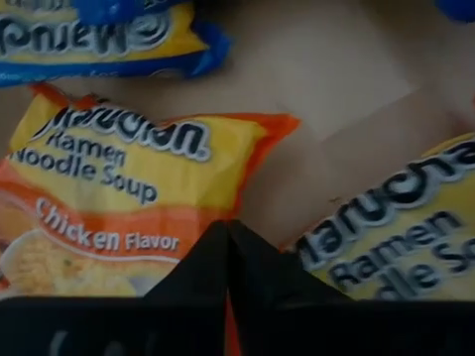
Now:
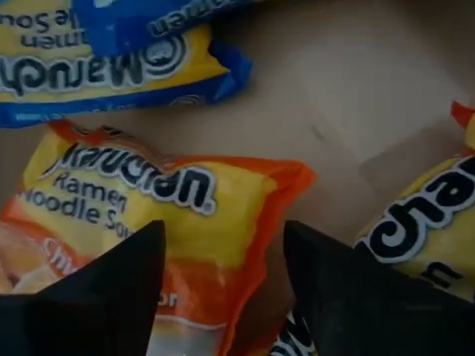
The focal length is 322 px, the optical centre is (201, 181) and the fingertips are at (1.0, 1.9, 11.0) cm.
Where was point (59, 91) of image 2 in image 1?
[43, 53]
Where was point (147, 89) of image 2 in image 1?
[130, 59]
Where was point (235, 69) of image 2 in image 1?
[214, 47]
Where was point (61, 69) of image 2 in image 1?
[47, 32]
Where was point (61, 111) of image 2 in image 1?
[44, 74]
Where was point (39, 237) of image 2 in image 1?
[30, 198]
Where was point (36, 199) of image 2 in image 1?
[29, 159]
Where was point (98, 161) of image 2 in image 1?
[93, 118]
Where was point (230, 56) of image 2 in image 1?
[210, 34]
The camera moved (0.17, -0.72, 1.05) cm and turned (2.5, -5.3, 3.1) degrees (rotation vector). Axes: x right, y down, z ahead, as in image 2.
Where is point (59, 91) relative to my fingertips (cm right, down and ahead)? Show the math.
Same point in image 1: (43, 53)
Lens distortion: small, but there's too little parallax to triangulate reliably
Estimated depth ≈ 12.6 cm
Right of the camera = (x - centre x) · depth / focal length = (59 - 201) · 12.6 / 322 = -5.6 cm
Down from the camera = (y - centre y) · depth / focal length = (91 - 181) · 12.6 / 322 = -3.5 cm
Offset = (right, down, depth) - fingertips = (-5.6, -3.5, 12.6) - (1.0, 1.9, 11.0) = (-6.6, -5.4, 1.6) cm
Between the fingers? no
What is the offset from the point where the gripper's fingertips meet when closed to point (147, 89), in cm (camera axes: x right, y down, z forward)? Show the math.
Same point in image 1: (130, 59)
Lens distortion: small
Without the rotation = (130, 59) rotated by (-2.5, 5.3, -3.1) degrees = (156, 80)
Shift in x = 156 - 147 = 9 px, too small to triangulate
Estimated depth ≈ 12.2 cm
Right of the camera = (x - centre x) · depth / focal length = (147 - 201) · 12.2 / 322 = -2.0 cm
Down from the camera = (y - centre y) · depth / focal length = (89 - 181) · 12.2 / 322 = -3.5 cm
Offset = (right, down, depth) - fingertips = (-2.0, -3.5, 12.2) - (1.0, 1.9, 11.0) = (-3.0, -5.4, 1.2) cm
Between the fingers? no
